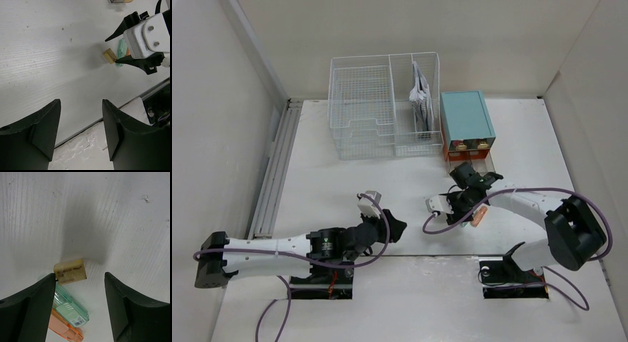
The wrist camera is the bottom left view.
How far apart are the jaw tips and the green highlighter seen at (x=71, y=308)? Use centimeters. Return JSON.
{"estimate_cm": 5.1}

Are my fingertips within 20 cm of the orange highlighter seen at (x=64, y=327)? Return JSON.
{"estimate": true}

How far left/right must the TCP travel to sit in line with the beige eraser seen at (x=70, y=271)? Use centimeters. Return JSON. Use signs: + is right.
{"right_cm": -1.0}

